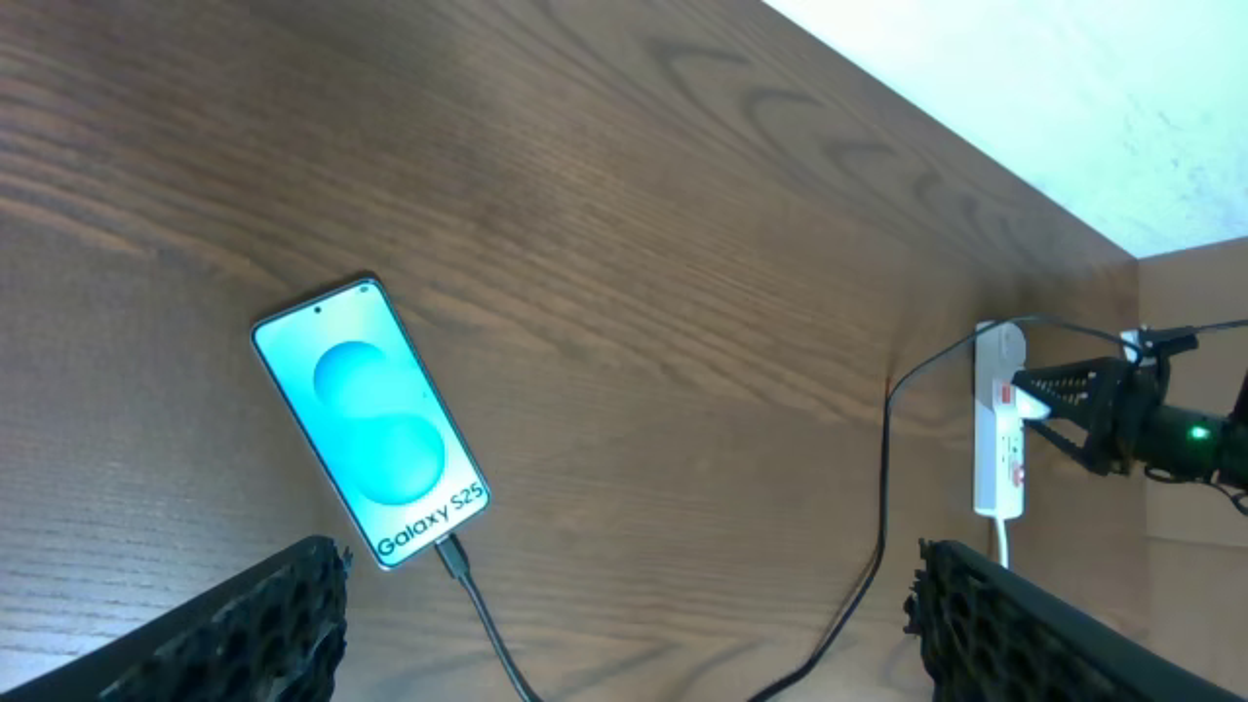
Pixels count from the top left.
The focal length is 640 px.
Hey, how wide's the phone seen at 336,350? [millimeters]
~68 millimeters
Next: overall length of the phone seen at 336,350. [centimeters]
~14.4 centimeters
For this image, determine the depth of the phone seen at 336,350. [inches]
~13.0 inches
